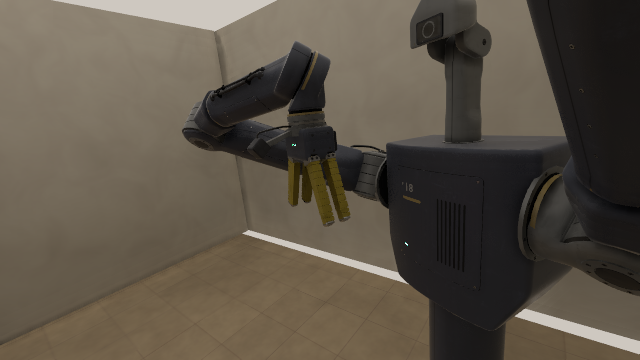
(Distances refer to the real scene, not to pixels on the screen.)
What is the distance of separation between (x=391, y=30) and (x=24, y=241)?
325.2 centimetres

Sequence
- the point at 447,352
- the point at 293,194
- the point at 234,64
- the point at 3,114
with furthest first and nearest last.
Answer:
1. the point at 234,64
2. the point at 3,114
3. the point at 447,352
4. the point at 293,194

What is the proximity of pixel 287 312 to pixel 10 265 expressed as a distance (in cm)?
214.6

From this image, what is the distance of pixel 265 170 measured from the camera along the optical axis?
330.2 cm

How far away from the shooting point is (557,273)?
443 millimetres

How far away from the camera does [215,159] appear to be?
336.6cm

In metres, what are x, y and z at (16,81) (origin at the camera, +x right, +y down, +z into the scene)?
(-2.280, -0.740, 2.059)

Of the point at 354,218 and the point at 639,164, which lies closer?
the point at 639,164

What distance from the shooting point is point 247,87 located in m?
0.478

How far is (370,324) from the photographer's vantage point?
1.913 m

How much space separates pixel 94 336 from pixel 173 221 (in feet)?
3.929

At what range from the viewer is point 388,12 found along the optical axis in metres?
2.004

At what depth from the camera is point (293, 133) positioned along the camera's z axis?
0.443m

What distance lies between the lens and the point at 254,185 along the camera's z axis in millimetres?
3509

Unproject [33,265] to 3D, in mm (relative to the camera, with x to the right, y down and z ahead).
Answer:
(-2290, 683, 2191)

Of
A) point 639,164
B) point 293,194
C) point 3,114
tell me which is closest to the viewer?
point 639,164

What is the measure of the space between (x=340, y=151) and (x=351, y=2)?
1.990 m

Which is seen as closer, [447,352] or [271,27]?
[447,352]

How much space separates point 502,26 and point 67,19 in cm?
324.8

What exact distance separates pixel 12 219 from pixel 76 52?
1.423 m

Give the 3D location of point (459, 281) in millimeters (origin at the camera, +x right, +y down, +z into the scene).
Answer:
(242, 176, 476)

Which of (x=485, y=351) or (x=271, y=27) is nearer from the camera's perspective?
(x=485, y=351)

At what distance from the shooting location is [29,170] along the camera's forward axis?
7.024 ft
